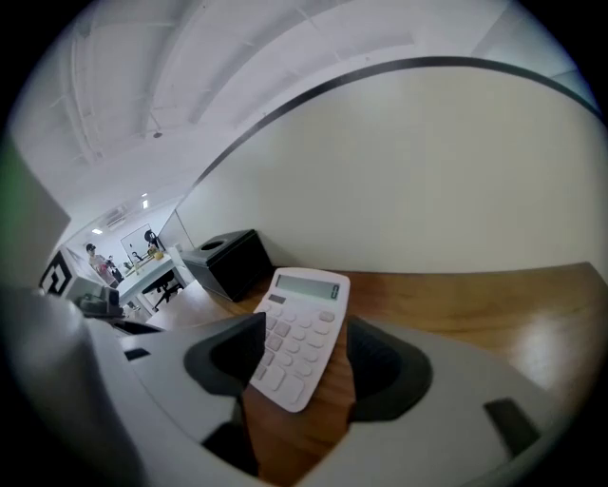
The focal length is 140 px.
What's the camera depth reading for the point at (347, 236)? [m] 0.206
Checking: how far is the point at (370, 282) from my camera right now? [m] 0.201
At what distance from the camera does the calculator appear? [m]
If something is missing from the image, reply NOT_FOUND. 0.139
